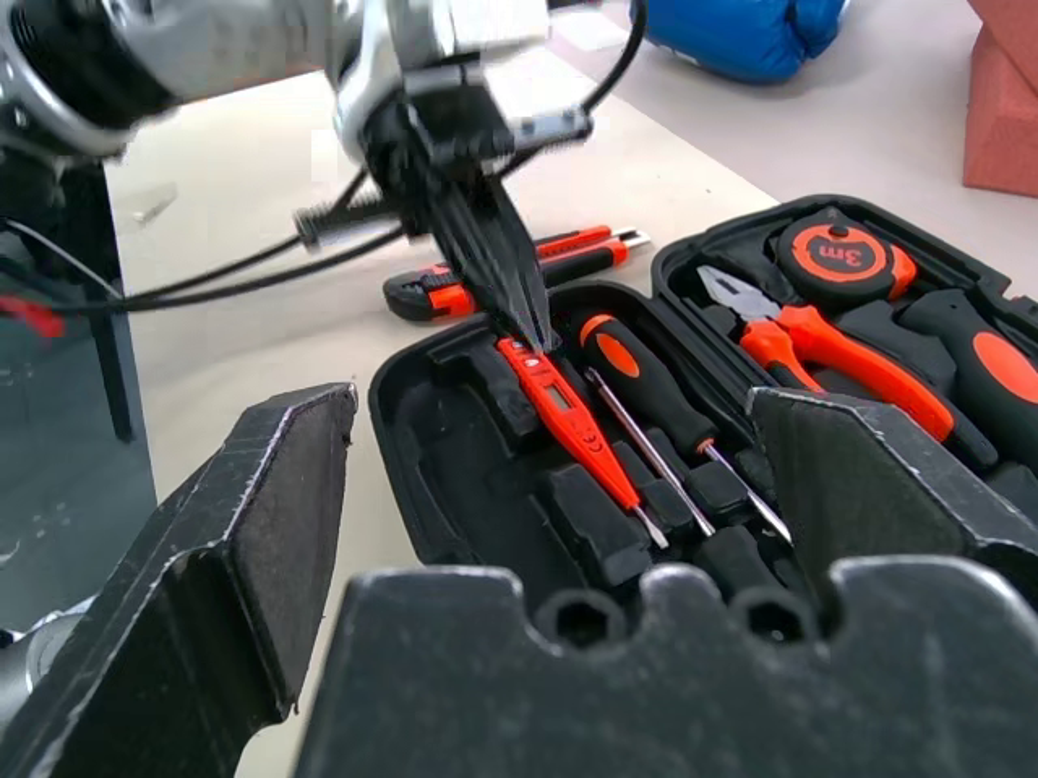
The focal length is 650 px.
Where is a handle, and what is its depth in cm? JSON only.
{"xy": [628, 365], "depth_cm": 28.6}
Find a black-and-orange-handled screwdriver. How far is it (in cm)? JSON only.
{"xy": [560, 406], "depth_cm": 27.5}
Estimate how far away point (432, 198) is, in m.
0.250
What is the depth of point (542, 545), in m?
0.243
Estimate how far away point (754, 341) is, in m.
0.288
